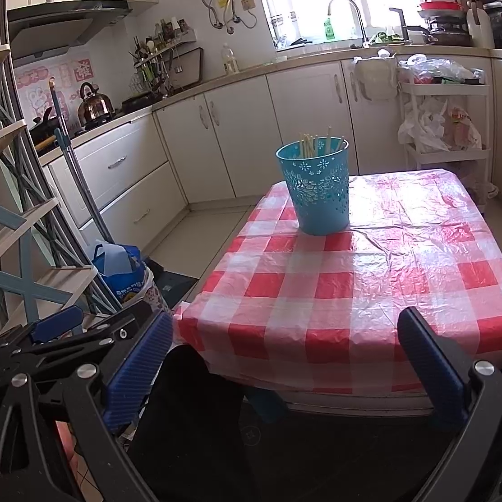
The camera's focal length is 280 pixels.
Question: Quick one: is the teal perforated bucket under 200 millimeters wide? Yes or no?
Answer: yes

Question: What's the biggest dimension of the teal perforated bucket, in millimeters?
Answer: ~200 millimeters

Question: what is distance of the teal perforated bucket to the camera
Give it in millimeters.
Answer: ~466 millimeters

